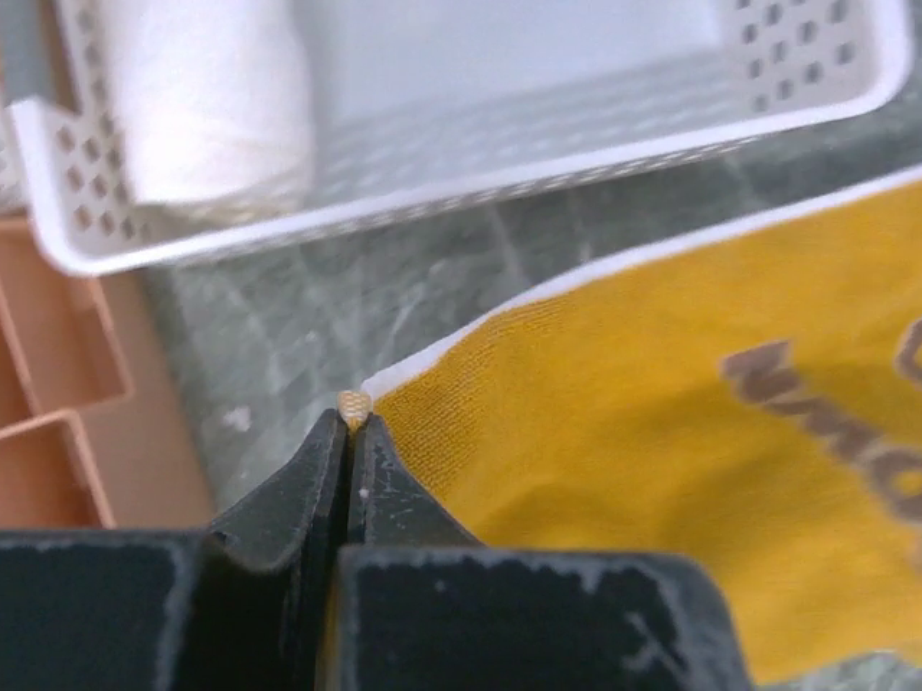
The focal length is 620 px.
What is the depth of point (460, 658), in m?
0.03
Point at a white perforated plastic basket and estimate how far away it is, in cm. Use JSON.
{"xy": [497, 100], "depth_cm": 28.2}
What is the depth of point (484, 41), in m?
0.28
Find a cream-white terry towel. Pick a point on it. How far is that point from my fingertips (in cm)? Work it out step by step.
Where the fingertips would meet: pixel (357, 422), depth ≈ 14.9 cm
Cream-white terry towel: pixel (208, 65), depth ≈ 22.9 cm
Forward = object depth - fingertip depth = 22.9 - 14.9 = 8.0 cm
Right of the fingertips ≈ -5.9 cm
Down from the fingertips ≈ -12.3 cm
Distance = sqrt(forward^2 + right^2 + down^2) = sqrt(8.0^2 + (-5.9)^2 + (-12.3)^2) = 15.8 cm
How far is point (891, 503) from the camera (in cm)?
25.0
